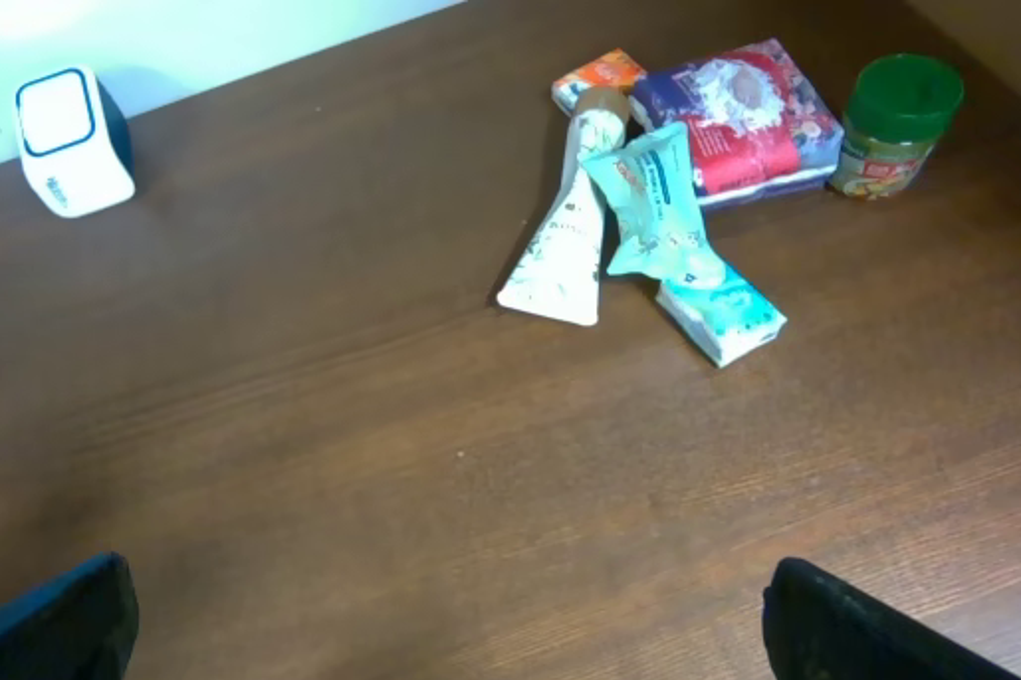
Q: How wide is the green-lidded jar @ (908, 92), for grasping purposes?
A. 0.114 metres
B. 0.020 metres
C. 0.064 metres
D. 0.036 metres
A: C. 0.064 metres
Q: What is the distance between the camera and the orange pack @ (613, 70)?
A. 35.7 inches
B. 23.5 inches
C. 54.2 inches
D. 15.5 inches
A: B. 23.5 inches
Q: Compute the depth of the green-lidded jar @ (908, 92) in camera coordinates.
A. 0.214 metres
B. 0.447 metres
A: B. 0.447 metres
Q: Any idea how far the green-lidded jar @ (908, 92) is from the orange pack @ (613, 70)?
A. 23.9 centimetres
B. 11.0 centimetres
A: A. 23.9 centimetres
